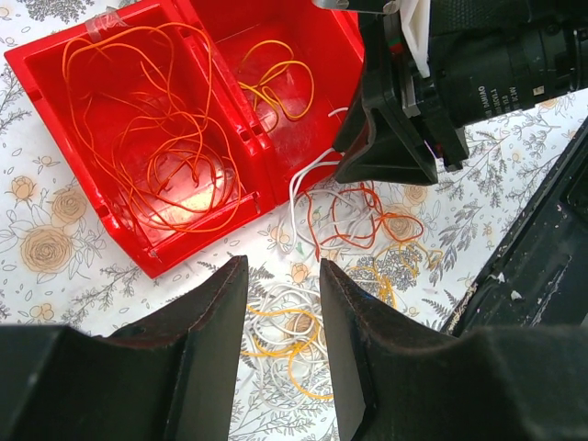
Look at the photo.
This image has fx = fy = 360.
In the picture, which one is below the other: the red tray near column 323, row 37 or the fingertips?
the fingertips
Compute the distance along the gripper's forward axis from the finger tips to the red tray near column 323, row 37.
24.7 cm
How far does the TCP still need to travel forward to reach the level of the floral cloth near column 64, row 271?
7.9 cm
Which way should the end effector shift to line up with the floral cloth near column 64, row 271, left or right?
left
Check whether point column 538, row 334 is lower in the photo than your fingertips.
yes
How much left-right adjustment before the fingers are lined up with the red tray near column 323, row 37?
3.3 cm right
